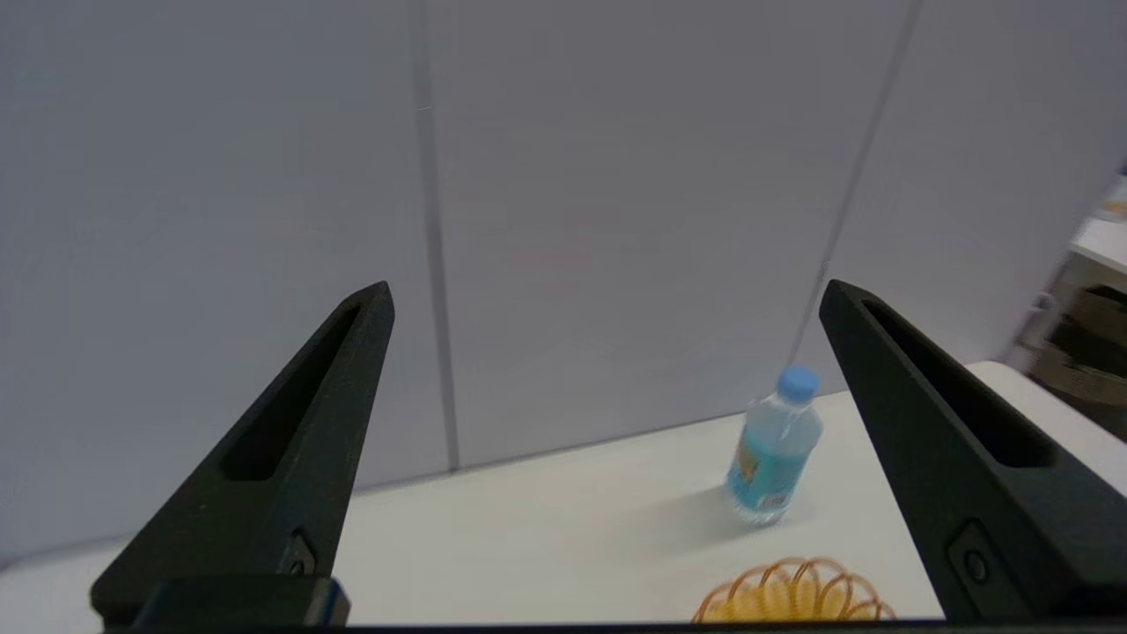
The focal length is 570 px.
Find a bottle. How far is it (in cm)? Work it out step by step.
Location: (774, 458)
Edge pixels: (742, 429), (807, 458)
Span in pixels = √((807 − 742)² + (458 − 429)²) = 71 px
True span ≈ 6.1 cm
Distance from the camera = focal length × true span / span in pixels = 570 × 6.1 / 71 = 49.0 cm
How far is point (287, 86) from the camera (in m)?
0.360
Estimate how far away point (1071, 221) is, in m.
0.703
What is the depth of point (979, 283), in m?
0.707
